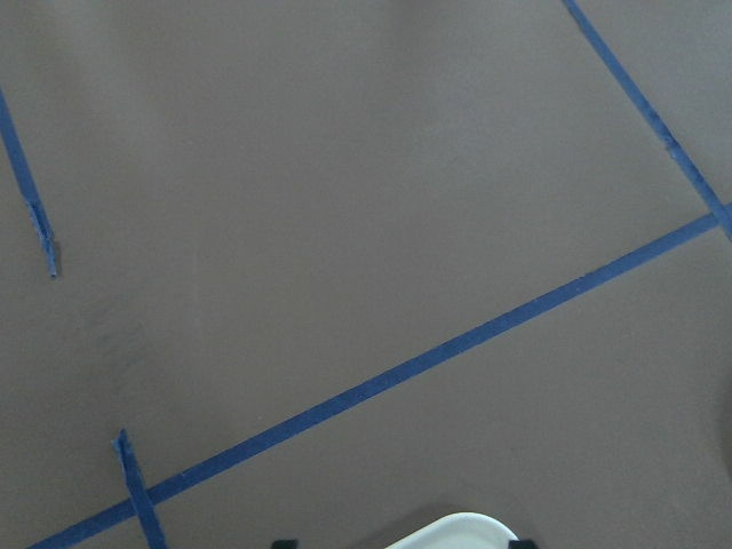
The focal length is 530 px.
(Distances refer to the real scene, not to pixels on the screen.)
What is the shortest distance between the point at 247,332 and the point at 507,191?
7.49 inches

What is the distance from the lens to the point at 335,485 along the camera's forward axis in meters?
0.303

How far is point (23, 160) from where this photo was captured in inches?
13.75

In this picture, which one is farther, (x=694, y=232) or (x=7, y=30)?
(x=7, y=30)

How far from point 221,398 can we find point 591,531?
22.5cm

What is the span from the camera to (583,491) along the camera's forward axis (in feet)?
1.002

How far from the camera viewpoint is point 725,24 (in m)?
0.388

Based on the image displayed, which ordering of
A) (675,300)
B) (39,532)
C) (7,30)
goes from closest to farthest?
1. (39,532)
2. (675,300)
3. (7,30)

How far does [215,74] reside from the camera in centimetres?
36.9

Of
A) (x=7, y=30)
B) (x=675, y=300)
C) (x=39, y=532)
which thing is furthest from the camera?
(x=7, y=30)

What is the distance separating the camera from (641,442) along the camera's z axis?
1.026 feet

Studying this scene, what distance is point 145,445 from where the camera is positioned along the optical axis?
0.306 m

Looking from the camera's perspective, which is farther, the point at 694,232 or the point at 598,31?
the point at 598,31

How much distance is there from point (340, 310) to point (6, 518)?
220mm

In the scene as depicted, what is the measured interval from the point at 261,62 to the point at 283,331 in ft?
0.626

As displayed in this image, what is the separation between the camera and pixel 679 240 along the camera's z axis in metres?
0.345

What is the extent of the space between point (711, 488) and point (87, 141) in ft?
1.457

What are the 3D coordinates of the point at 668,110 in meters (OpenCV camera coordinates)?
(0.210, -0.116, 0.369)

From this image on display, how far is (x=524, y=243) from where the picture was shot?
0.343 metres

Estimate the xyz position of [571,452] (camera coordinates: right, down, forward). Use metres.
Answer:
(0.120, 0.102, 0.311)

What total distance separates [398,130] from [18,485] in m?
0.314

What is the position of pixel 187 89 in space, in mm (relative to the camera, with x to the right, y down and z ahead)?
(-123, -129, 365)
